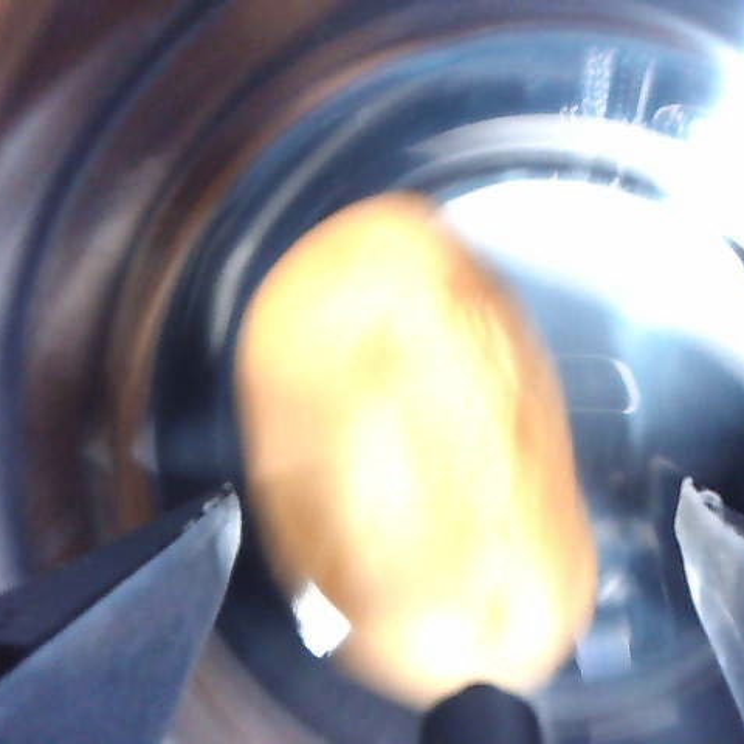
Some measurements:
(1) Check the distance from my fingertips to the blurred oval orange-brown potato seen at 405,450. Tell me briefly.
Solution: My estimate: 2.2 cm.
